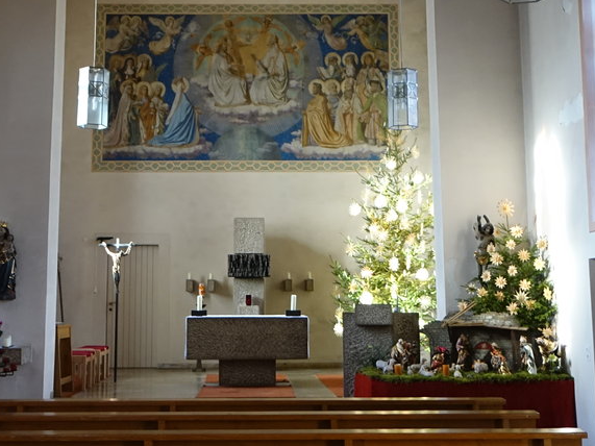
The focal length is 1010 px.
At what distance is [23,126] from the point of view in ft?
36.5

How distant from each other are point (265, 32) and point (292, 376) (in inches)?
223

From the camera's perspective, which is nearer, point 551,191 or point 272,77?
point 551,191

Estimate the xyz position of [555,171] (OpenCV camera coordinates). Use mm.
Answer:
(2638, -534, 10431)

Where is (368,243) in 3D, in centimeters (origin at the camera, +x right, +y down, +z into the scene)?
(97, 27, 1409)

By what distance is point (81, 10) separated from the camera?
16.3 metres

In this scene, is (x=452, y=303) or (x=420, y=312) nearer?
(x=452, y=303)

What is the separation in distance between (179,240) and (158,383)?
9.65ft

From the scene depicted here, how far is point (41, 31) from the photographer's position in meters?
11.2

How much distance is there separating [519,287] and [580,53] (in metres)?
2.64

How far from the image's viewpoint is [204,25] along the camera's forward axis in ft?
54.9

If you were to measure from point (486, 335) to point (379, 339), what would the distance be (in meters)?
1.21

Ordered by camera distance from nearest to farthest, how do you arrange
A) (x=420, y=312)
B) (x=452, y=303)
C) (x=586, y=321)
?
(x=586, y=321) → (x=452, y=303) → (x=420, y=312)

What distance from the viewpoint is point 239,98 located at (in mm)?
16694

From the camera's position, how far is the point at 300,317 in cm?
1319

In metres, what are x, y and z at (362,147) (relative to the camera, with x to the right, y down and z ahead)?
(1.06, -1.25, 16.68)

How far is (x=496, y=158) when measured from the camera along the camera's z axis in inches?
452

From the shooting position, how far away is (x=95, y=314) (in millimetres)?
16357

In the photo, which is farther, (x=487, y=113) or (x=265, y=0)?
(x=265, y=0)

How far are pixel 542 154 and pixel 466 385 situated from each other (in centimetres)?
267

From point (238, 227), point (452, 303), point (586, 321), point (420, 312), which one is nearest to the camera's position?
point (586, 321)

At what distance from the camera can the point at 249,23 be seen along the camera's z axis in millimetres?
16784

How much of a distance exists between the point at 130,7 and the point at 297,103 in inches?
126
